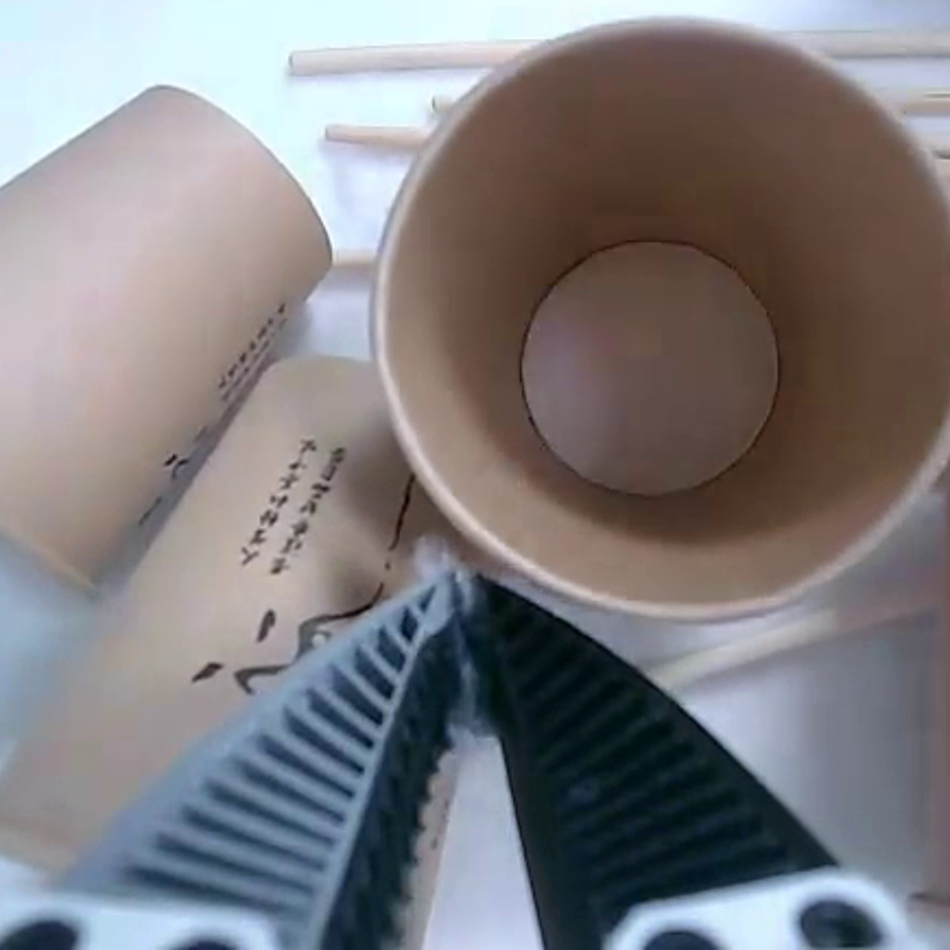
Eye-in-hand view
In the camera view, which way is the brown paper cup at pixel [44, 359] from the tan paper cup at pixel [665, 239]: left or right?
left
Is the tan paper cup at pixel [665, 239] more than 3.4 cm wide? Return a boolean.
True
